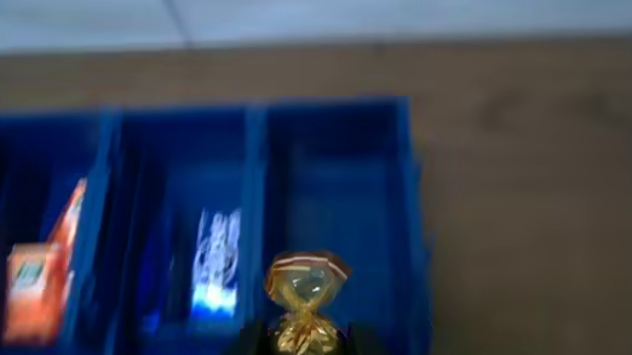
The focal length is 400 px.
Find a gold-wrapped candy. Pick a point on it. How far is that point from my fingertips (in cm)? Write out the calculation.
Where the fingertips would meet: at (316, 323), depth ≈ 9.9 cm
Gold-wrapped candy: at (308, 275), depth ≈ 8.9 cm
Ahead = object depth − fingertip depth = 8.9 − 9.9 = -1.0 cm
Right of the fingertips ≈ -0.2 cm
Down from the fingertips ≈ -1.4 cm
Straight-line distance = √(ahead² + right² + down²) = √((-1.0)² + (-0.2)² + (-1.4)²) = 1.7 cm
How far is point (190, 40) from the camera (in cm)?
39.1
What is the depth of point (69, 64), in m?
0.393
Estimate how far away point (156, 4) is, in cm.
33.4
